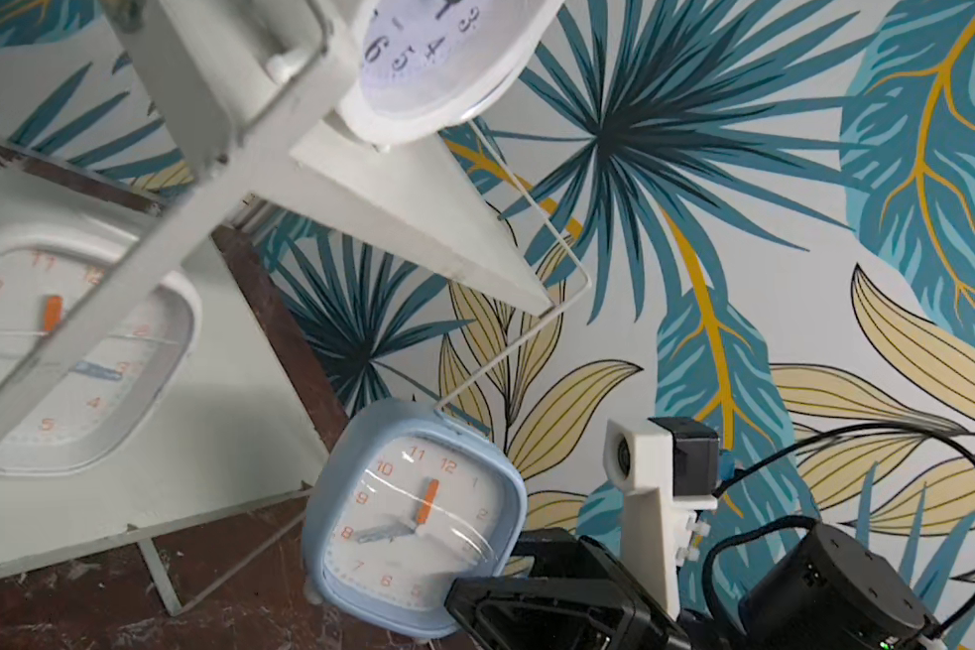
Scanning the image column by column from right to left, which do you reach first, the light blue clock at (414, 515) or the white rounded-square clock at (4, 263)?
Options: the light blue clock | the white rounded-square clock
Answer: the light blue clock
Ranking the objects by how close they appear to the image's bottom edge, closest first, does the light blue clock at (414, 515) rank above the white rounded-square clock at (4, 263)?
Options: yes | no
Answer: yes
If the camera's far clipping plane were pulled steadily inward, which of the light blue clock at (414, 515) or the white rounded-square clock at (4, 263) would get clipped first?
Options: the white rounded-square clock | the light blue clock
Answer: the light blue clock
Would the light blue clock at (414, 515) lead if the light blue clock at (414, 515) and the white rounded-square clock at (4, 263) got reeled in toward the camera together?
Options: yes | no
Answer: no
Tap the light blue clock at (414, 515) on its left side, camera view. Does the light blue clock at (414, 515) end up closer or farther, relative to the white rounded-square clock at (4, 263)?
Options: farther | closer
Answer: farther
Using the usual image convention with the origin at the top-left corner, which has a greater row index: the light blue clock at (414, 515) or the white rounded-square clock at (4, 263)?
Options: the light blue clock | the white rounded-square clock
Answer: the light blue clock
